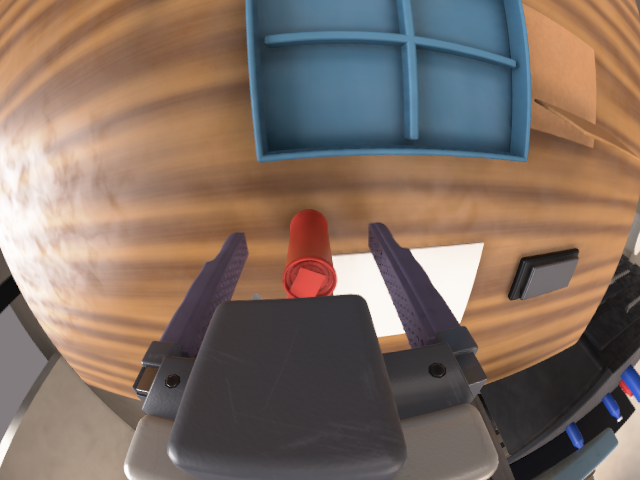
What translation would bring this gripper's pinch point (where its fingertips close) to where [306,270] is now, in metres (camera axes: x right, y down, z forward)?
(0.002, 0.016, -0.042)

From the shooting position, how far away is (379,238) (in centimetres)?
14.4

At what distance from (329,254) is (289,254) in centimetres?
2.1

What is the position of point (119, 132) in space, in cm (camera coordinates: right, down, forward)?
(-15.7, -8.4, 14.6)

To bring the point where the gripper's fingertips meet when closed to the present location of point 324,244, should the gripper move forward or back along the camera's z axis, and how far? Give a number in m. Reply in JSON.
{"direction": "back", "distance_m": 0.026}

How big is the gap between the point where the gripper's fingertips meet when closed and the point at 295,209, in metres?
0.03

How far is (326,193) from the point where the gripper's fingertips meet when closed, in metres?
0.04

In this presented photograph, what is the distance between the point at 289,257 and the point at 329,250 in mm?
24

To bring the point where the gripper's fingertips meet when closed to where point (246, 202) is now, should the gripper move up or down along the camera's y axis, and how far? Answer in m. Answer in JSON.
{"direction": "up", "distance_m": 0.026}

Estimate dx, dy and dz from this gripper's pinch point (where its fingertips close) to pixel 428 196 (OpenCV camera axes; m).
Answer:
(0.091, -0.032, 0.014)

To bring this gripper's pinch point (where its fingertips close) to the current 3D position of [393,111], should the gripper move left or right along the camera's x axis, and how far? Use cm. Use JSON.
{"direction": "right", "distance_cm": 5.3}

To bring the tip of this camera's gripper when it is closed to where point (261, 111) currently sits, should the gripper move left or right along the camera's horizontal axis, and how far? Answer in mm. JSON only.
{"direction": "left", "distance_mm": 23}

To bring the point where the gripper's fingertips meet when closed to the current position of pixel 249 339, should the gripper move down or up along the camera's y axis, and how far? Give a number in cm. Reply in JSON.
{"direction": "down", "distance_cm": 1.7}

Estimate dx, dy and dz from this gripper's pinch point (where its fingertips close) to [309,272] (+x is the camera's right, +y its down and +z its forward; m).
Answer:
(0.003, 0.017, -0.042)

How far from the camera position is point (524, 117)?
122 mm

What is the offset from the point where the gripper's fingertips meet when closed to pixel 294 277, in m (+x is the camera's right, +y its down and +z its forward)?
(-0.005, 0.020, -0.038)

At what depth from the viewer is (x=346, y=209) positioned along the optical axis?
0.607ft

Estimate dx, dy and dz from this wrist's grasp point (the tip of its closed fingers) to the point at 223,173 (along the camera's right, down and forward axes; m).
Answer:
(-0.060, -0.046, 0.000)

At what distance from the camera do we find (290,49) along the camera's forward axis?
119 mm

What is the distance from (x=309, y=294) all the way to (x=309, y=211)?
0.07 m
